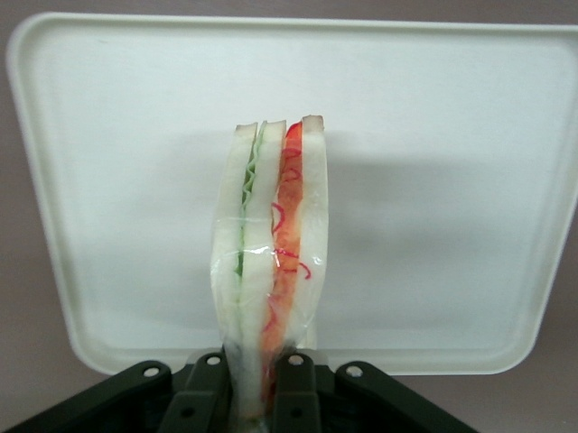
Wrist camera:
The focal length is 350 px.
1. Need depth of the wrapped sandwich at (271, 262) from the camera. (Unit: cm) Round it.
14
2. The spot at (72, 282) closer than the spot at (289, 91)? Yes or no?
No
3. If I'm looking through this camera, how far away is the tray at (433, 181), in cm? Round it.
25
4. Guess how far the spot at (255, 232) is from the lens. (Unit: cm) Round it.
15
5. quick q: the spot at (275, 45) under 50 centimetres from the cam? Yes or no?
Yes
6. Estimate the true distance between the wrapped sandwich at (271, 262) and the tray at (433, 181). (Unit: cm) Round it.
16
7. How far away does the spot at (559, 143) sit from the point where this was shot, in cm? Round it.
24
8. Check whether the distance from the camera to the spot at (354, 153) exceeds 19 centimetres. Yes or no?
Yes
